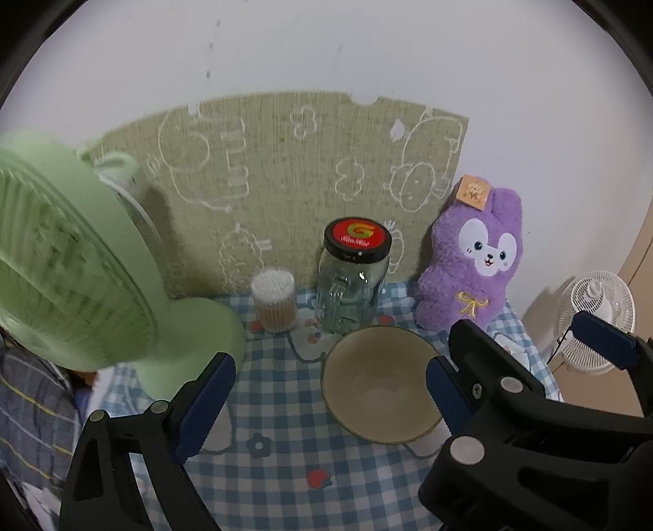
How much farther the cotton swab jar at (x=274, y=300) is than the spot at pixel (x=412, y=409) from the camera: 72 millimeters.
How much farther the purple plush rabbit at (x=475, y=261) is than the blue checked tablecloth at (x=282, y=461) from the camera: 62 millimeters.
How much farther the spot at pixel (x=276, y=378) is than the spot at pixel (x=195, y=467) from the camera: 92 millimeters.
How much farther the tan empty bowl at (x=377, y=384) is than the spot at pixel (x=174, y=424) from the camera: 184 millimeters.
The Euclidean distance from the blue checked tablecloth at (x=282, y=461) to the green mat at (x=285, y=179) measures 305 millimeters.
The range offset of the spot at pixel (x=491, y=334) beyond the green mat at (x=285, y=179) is 60 millimeters.
